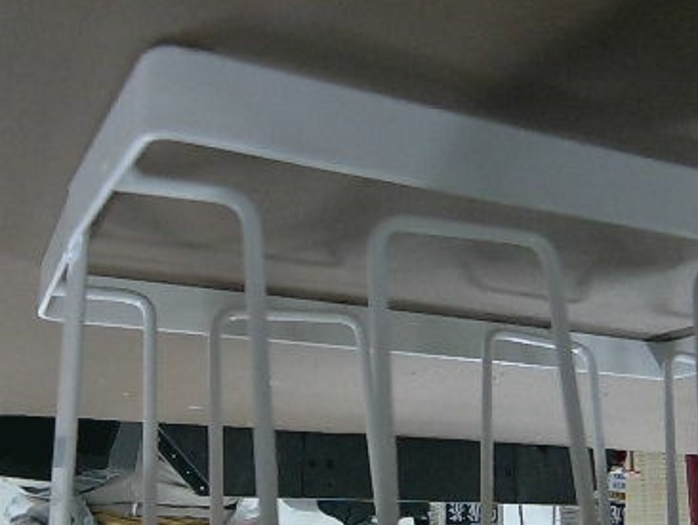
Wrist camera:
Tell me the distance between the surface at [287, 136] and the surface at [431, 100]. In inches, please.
1.0 inches

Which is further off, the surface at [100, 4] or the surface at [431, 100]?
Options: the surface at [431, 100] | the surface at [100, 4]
the surface at [431, 100]

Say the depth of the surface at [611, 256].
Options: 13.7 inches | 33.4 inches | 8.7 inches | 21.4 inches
8.7 inches

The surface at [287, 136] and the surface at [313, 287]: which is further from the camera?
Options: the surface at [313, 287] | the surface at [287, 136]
the surface at [313, 287]

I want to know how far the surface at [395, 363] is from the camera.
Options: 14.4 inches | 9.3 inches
14.4 inches

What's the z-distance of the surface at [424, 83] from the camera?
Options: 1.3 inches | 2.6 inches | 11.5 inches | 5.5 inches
5.5 inches

